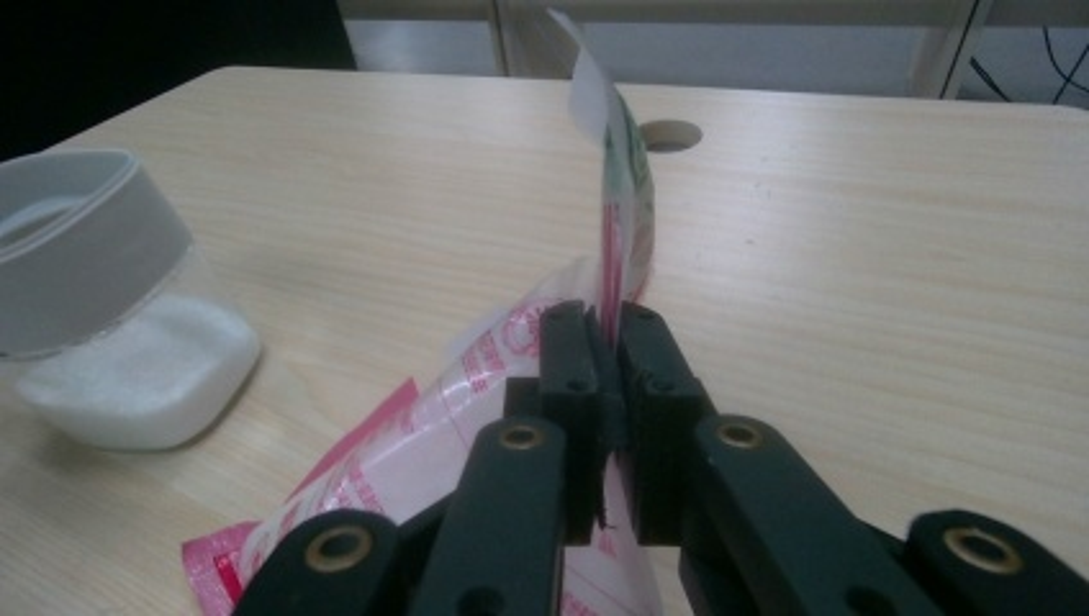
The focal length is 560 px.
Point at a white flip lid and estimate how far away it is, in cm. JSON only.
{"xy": [96, 237], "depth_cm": 18.3}
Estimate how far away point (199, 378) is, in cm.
23.2
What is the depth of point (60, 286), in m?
0.178
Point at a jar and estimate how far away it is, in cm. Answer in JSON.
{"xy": [129, 347], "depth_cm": 20.5}
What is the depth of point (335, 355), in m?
0.267
